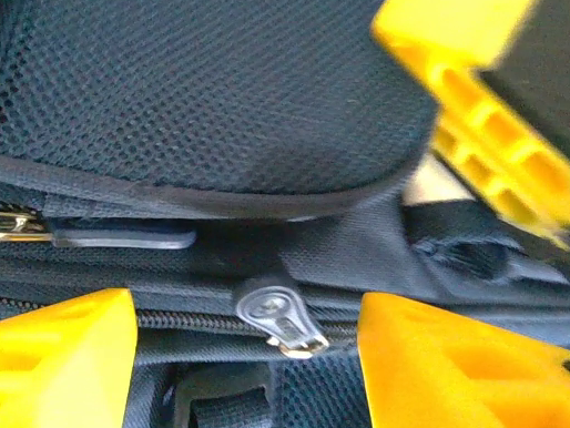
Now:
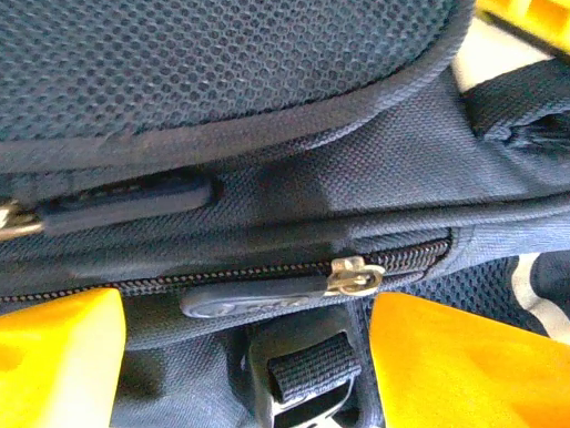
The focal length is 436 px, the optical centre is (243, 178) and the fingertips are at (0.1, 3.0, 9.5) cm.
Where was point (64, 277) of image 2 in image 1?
[41, 281]
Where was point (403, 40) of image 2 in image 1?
[370, 163]
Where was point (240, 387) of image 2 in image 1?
[157, 421]
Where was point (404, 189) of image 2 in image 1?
[347, 273]
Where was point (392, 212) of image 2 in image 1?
[333, 289]
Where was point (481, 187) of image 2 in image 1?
[405, 286]
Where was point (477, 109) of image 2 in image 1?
[413, 222]
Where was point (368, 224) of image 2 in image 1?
[313, 295]
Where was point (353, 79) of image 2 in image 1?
[328, 183]
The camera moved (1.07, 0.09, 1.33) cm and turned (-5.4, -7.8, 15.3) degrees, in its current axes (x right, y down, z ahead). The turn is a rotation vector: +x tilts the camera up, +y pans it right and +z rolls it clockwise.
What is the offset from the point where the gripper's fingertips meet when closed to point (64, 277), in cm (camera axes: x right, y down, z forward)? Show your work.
Same point in image 1: (41, 281)
Lens distortion: small
Corrected for the turn = (41, 281) rotated by (5.4, 7.8, -15.3) degrees = (138, 274)
Parallax in x = 138 - 64 = 74 px
Pixels from centre = 138 - 243 = -105 px
Depth = (focal length * move right - pixels from centre * move ahead) / parallax = (436 * 1.07 - (-105) * 1.33) / 74 = (466.52 - (-139.65)) / 74 = 606.17 / 74 = 8.2 cm
Right of the camera = (x - centre x) * depth / focal length = (64 - 243) * 8.2 / 436 = -3.4 cm
Down from the camera = (y - centre y) * depth / focal length = (277 - 178) * 8.2 / 436 = 1.9 cm
From the fingertips = (right, down, depth) - fingertips = (-3.4, 1.9, 8.2) - (0.1, 3.0, 9.5) = (-3.5, -1.1, -1.3) cm
If I closed now, would that point be between the fingertips? maybe
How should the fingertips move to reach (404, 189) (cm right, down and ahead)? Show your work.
Same point in image 1: (347, 273)
Lens distortion: small
Corrected for the turn = (347, 273) rotated by (5.4, 7.8, -15.3) degrees = (427, 195)
Parallax in x = 427 - 404 = 23 px
Pixels from centre = 427 - 243 = 184 px
Depth = (focal length * move right - pixels from centre * move ahead) / parallax = (436 * 1.07 - 184 * 1.33) / 23 = (466.52 - 244.72) / 23 = 221.8 / 23 = 9.6 cm
Right of the camera = (x - centre x) * depth / focal length = (404 - 243) * 9.6 / 436 = 3.5 cm
Down from the camera = (y - centre y) * depth / focal length = (189 - 178) * 9.6 / 436 = 0.2 cm
From the fingertips = (right, down, depth) - fingertips = (3.5, 0.2, 9.6) - (0.1, 3.0, 9.5) = (3.4, -2.8, 0.1) cm
If I closed now, would that point be between the fingertips? no
